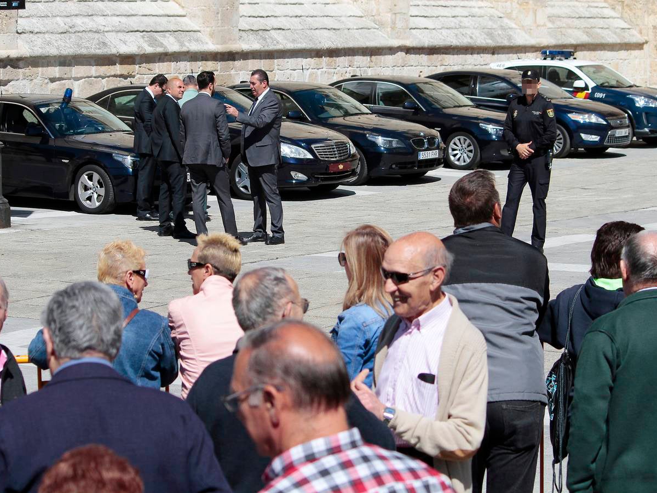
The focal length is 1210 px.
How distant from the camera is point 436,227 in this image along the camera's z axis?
14.5 metres

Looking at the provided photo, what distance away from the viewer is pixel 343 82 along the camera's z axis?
23.0m

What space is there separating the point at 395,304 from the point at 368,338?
0.57m

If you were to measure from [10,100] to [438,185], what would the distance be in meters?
6.87

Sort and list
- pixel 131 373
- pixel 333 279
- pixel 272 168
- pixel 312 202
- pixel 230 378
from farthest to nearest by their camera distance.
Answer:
pixel 312 202
pixel 272 168
pixel 333 279
pixel 131 373
pixel 230 378

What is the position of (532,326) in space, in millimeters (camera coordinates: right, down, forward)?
(810, 316, 4803)

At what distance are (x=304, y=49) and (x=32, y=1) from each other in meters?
7.43

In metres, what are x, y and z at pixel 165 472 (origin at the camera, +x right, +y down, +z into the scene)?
(-0.42, 0.58, 3.08)

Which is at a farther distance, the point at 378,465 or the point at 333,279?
the point at 333,279

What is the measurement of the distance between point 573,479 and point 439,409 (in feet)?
1.98

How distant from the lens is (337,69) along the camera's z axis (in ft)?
96.6

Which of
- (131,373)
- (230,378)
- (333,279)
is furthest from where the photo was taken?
(333,279)

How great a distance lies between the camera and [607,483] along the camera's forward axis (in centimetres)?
414

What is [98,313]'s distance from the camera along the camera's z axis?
10.8 feet

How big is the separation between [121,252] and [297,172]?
39.2 ft

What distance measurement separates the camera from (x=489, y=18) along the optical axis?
34980mm

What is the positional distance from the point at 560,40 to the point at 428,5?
5479 mm

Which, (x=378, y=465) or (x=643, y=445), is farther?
(x=643, y=445)

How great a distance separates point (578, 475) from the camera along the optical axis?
4187 mm

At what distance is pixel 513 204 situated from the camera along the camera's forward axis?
1299 cm

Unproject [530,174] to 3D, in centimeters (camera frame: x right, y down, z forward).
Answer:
(214, -76, 1282)

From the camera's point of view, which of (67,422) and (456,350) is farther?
(456,350)

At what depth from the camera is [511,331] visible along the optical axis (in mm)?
4688
